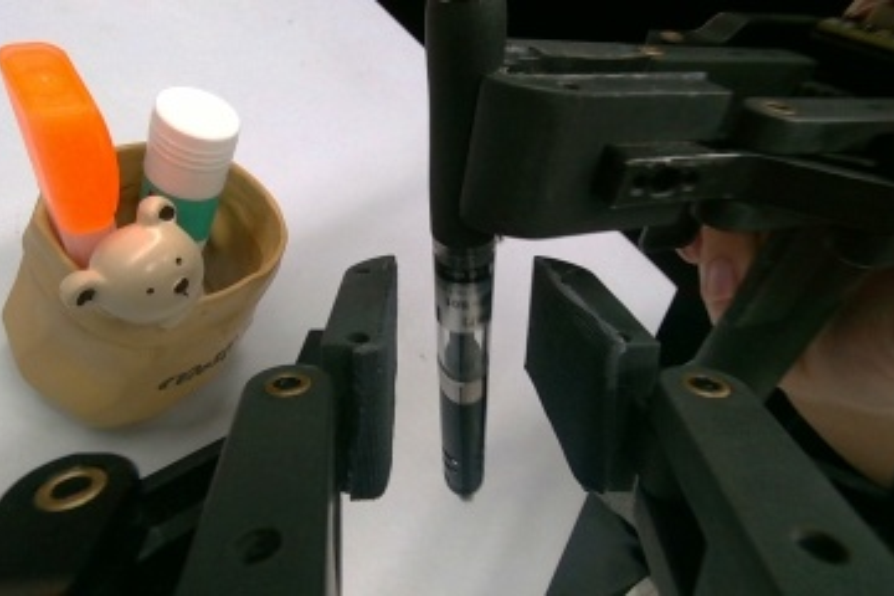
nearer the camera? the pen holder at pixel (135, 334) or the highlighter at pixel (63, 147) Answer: The highlighter.
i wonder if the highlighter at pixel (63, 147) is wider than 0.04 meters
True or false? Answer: False.
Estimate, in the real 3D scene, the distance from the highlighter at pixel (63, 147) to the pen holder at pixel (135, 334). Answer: I'd say 0.058 meters.
